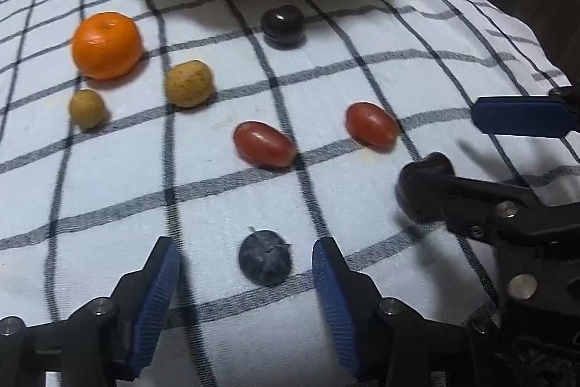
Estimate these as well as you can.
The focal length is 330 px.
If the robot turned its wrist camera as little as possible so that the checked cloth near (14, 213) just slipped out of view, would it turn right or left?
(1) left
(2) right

2

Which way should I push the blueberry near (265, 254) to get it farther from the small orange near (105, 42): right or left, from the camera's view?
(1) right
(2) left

1

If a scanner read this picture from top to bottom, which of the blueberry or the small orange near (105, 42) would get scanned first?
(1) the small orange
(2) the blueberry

1

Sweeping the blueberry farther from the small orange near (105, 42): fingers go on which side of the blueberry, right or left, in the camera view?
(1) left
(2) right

1

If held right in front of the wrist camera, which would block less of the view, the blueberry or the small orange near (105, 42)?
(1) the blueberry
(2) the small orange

1

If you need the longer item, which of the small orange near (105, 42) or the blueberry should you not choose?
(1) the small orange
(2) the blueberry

2

